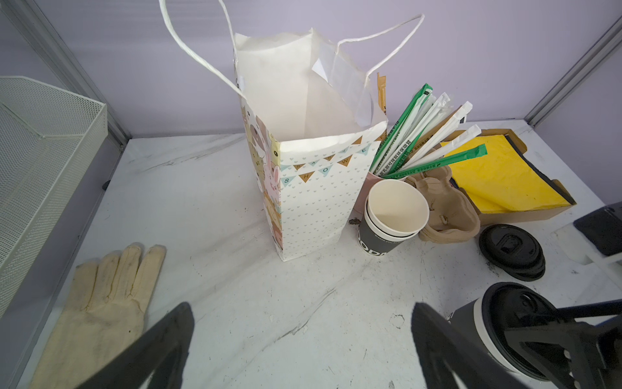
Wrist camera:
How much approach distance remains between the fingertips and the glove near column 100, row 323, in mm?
155 mm

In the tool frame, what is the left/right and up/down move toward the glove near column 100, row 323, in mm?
308 mm left; 228 mm down

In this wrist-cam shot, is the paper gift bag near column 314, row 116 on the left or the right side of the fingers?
right

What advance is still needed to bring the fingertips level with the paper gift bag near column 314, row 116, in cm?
35.5 cm

